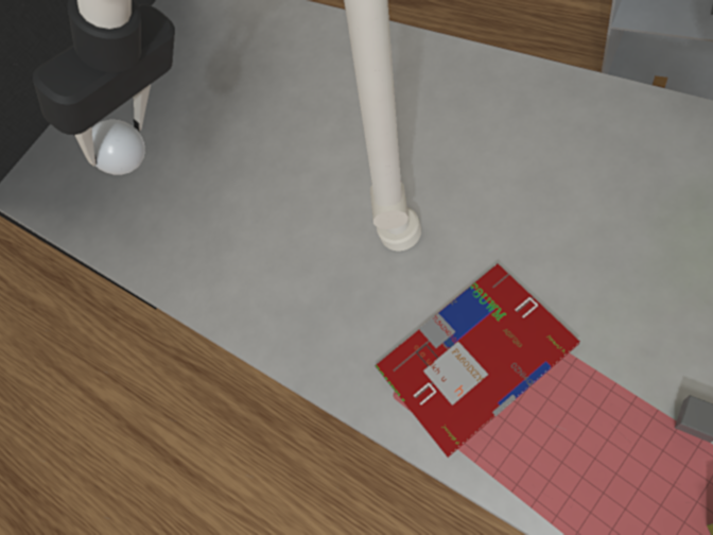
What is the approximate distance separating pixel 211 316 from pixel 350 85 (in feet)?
1.731

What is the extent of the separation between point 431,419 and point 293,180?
20.22 inches

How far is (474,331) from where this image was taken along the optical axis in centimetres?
83.5

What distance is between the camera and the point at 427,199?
3.175 feet

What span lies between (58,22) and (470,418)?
119.3 cm

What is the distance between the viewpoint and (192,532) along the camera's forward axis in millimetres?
1510

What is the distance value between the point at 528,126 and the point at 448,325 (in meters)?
0.390

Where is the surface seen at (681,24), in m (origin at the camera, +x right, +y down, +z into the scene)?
(0.847, -0.631, 1.440)

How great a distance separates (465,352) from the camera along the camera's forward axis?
0.826 m

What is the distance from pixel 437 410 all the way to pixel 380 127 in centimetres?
40.2

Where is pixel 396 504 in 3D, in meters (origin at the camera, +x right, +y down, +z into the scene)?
(0.100, 0.590, 1.399)

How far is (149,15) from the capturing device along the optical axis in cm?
56.8

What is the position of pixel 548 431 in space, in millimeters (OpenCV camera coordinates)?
(262, 224, 762)

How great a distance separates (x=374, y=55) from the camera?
0.580 m

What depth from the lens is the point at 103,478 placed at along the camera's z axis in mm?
1645

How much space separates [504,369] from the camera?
80.0 centimetres

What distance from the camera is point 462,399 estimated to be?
31.46 inches
